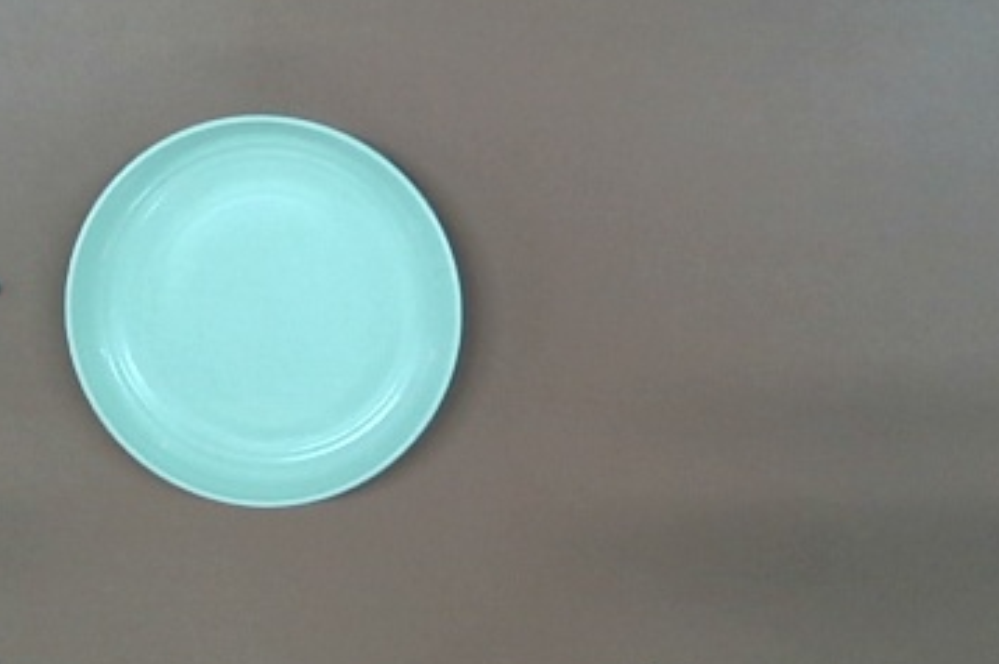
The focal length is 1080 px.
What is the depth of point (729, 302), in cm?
55.5
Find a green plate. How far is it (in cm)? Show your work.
Position in the image: (263, 311)
Edges: (65, 311), (464, 311)
Apparent size = 464 - 65 = 399 px
True size ~ 20.0 cm
Depth = focal length * true size / apparent size = 1080 * 20.0 / 399 = 54.1 cm
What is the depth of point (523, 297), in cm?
55.8
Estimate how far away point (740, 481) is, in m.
0.568
